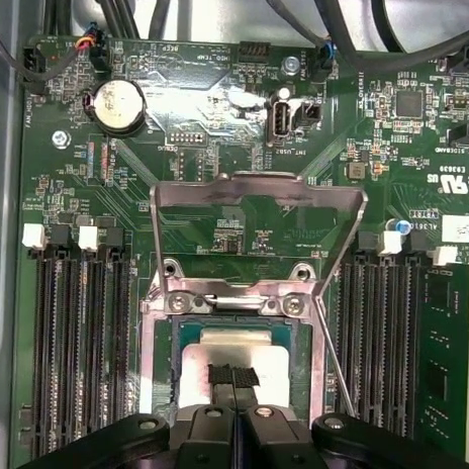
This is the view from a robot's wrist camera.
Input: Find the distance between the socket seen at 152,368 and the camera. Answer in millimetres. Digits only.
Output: 166
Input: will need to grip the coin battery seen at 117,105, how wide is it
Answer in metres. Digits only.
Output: 0.025
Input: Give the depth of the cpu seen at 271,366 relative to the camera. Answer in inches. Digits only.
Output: 6.3
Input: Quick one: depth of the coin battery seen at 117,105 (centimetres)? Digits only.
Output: 16.3
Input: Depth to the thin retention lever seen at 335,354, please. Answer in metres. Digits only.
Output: 0.165
